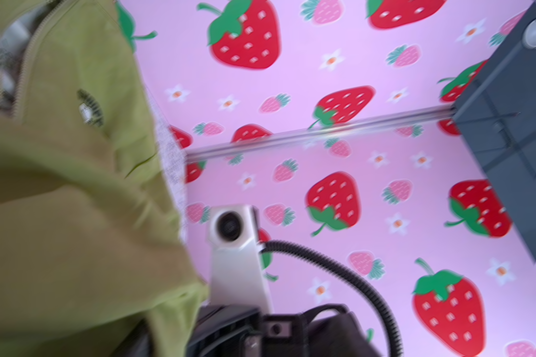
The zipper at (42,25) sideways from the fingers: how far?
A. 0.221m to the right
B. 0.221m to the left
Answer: B
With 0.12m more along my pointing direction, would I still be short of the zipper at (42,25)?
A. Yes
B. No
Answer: A
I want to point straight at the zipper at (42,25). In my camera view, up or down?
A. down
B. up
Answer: B
